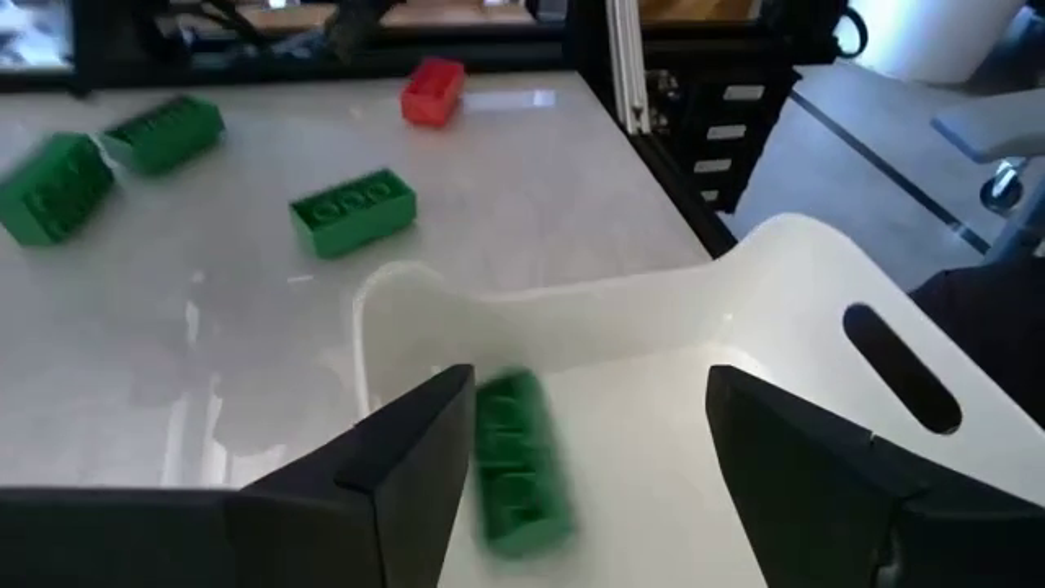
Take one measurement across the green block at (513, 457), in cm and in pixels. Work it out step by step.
Actual size ~ 7.0 cm
Opposite edges: (496, 376), (533, 551)
Apparent size = sqrt((533 - 496)**2 + (551 - 376)**2) = 179 px
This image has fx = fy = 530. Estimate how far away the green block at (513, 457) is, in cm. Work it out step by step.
Distance = focal length * actual size / apparent size = 530 * 7.0 / 179 = 20.7 cm
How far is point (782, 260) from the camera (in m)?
0.235
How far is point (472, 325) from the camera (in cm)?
21.7
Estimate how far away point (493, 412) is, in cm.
21.3
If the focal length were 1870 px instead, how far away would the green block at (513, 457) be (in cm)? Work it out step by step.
Distance = focal length * actual size / apparent size = 1870 * 7.0 / 179 = 73.1 cm
